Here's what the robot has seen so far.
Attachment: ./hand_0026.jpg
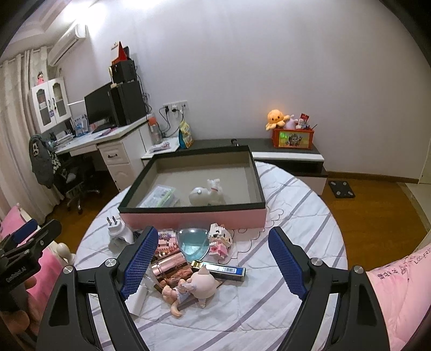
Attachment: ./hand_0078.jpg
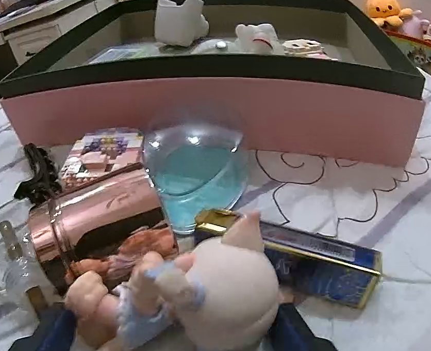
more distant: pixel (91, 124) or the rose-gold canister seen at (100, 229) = pixel (91, 124)
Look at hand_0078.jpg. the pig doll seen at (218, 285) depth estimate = 8.8 cm
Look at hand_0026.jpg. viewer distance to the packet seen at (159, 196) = 34.0 cm
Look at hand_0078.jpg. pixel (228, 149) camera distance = 17.0 cm
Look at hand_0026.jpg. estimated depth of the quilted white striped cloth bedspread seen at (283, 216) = 29.4 cm
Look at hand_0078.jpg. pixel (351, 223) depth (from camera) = 14.4 cm
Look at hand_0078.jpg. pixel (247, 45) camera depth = 20.0 cm
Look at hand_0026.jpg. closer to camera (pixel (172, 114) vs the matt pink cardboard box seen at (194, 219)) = the matt pink cardboard box seen at (194, 219)
